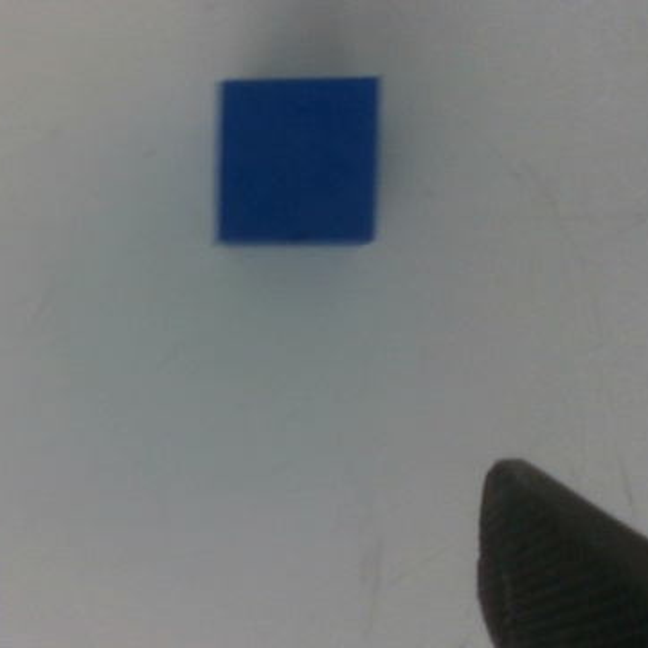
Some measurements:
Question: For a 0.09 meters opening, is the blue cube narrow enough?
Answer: Yes

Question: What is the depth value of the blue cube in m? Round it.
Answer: 0.25 meters

